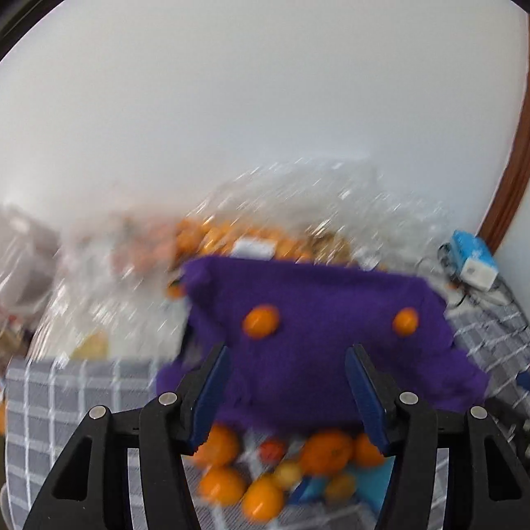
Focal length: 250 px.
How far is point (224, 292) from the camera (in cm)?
30.8
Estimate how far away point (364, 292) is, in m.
0.350
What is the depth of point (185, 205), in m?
0.395
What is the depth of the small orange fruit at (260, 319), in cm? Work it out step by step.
Physical span ≈ 3.4 cm
Edges: (251, 310), (273, 333)
Apparent span = √((273 - 251)² + (333 - 310)²) = 32 px
Distance = focal length × physical span / apparent span = 250 × 3.4 / 32 = 26.6 cm
